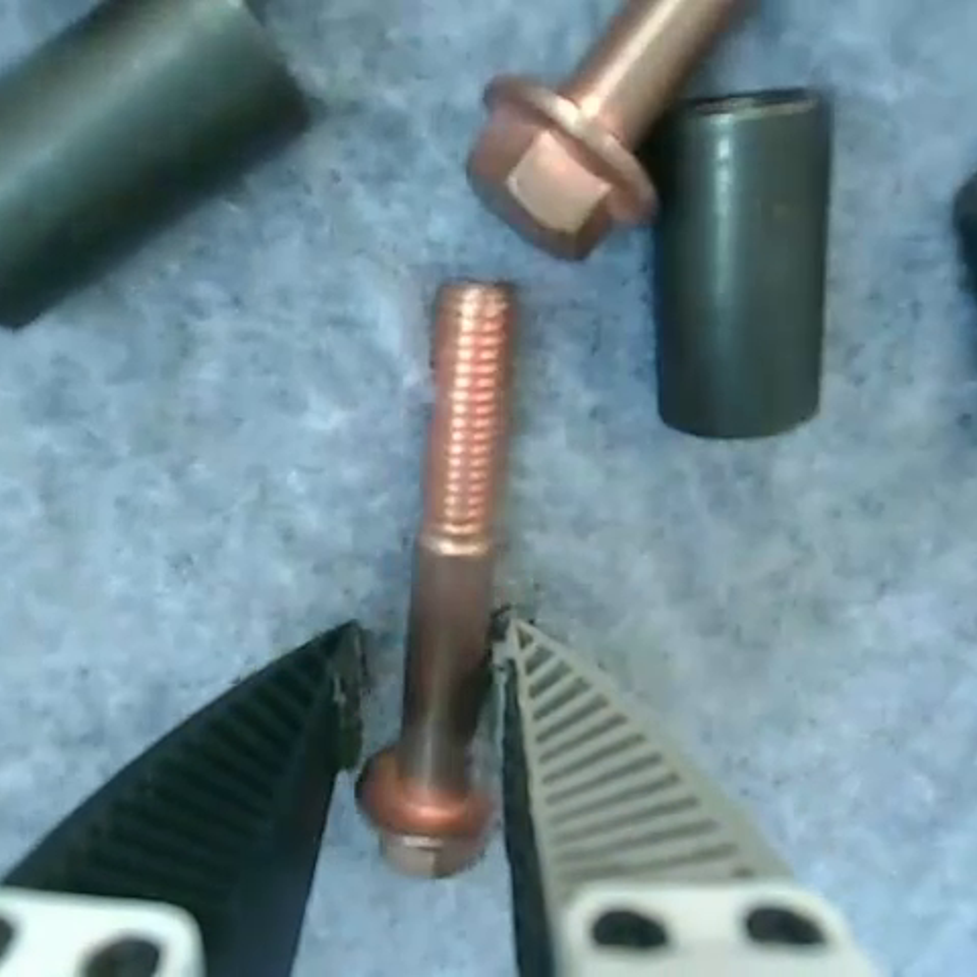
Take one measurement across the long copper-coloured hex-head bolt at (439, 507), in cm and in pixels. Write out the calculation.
Physical span ~ 7.1 cm
Opposite edges: (421, 874), (450, 284)
Span in pixels = sqrt((450 - 421)**2 + (874 - 284)**2) = 591 px
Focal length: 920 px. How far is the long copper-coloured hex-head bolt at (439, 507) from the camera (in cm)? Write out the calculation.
Depth = focal length * physical span / span in pixels = 920 * 7.1 / 591 = 11.1 cm
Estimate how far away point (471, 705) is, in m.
0.11
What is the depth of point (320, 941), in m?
0.14
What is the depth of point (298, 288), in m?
0.10
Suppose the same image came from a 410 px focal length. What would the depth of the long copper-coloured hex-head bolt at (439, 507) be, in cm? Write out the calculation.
Depth = focal length * physical span / span in pixels = 410 * 7.1 / 591 = 4.9 cm
